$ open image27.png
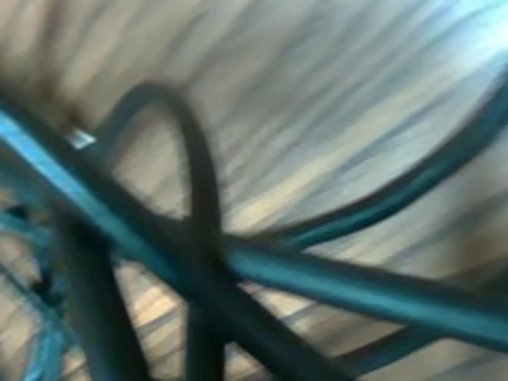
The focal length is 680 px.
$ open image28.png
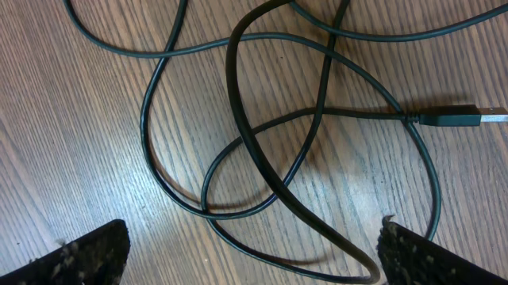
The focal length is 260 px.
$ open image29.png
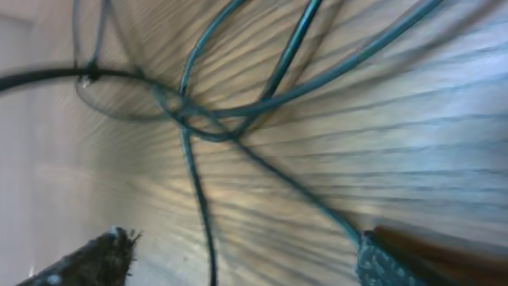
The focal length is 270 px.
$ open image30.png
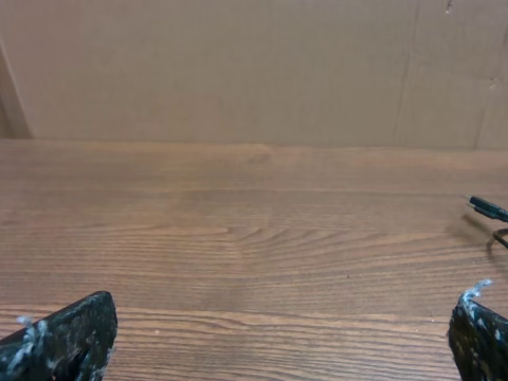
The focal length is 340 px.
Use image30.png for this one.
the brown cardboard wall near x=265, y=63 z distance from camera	555 mm.
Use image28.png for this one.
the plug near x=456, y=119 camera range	156 mm.
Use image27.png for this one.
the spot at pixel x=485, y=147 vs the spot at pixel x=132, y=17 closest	The spot at pixel x=485, y=147.
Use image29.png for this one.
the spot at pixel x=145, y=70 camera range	247 mm.
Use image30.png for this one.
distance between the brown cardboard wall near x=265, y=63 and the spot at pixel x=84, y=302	525 mm.
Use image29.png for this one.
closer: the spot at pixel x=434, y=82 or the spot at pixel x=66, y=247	The spot at pixel x=434, y=82.
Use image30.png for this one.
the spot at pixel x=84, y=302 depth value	87 mm.
